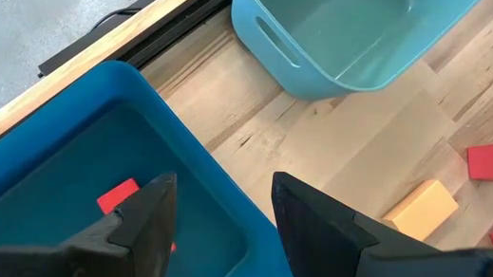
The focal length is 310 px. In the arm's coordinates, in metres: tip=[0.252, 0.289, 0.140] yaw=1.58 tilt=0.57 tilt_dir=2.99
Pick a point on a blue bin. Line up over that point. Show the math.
Blue bin: pixel (105, 136)
Where the gripper would land: (196, 194)
Error right in the image: about -0.076 m
Error up in the image: about 0.048 m
Image right, in the arm's axes = (cos(yaw), sin(yaw)) = (cos(1.58), sin(1.58)) = (-0.009, 1.000)
Image up, in the arm's axes = (-sin(yaw), cos(yaw)) = (-1.000, -0.009)
Move = error right * image right + error up * image up = -0.076 * (-0.009, 1.000) + 0.048 * (-1.000, -0.009) = (-0.047, -0.076) m
Target = tip + move = (0.252, 0.289) + (-0.047, -0.076) = (0.205, 0.213) m
Length of the move = sqrt((-0.047)^2 + (-0.076)^2) = 0.089 m
Lined up to begin with (within 0.02 m)? 0.089 >= 0.02, so no
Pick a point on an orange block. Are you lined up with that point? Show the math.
Orange block: pixel (428, 206)
Where the gripper would land: (196, 194)
Error right in the image: about 0.201 m
Error up in the image: about -0.011 m
Image right, in the arm's axes = (cos(yaw), sin(yaw)) = (cos(1.58), sin(1.58)) = (-0.009, 1.000)
Image up, in the arm's axes = (-sin(yaw), cos(yaw)) = (-1.000, -0.009)
Move = error right * image right + error up * image up = 0.201 * (-0.009, 1.000) + (-0.011) * (-1.000, -0.009) = (0.009, 0.201) m
Target = tip + move = (0.252, 0.289) + (0.009, 0.201) = (0.261, 0.490) m
Length of the move = sqrt(0.009^2 + 0.201^2) = 0.201 m
Lined up (within 0.02 m)? 0.201 >= 0.02, so no
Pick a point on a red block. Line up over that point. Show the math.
Red block: pixel (485, 155)
Where the gripper would land: (196, 194)
Error right in the image: about 0.261 m
Error up in the image: about 0.035 m
Image right, in the arm's axes = (cos(yaw), sin(yaw)) = (cos(1.58), sin(1.58)) = (-0.009, 1.000)
Image up, in the arm's axes = (-sin(yaw), cos(yaw)) = (-1.000, -0.009)
Move = error right * image right + error up * image up = 0.261 * (-0.009, 1.000) + 0.035 * (-1.000, -0.009) = (-0.037, 0.261) m
Target = tip + move = (0.252, 0.289) + (-0.037, 0.261) = (0.215, 0.550) m
Length of the move = sqrt((-0.037)^2 + 0.261^2) = 0.264 m
Lined up to begin with (within 0.02 m)? 0.264 >= 0.02, so no
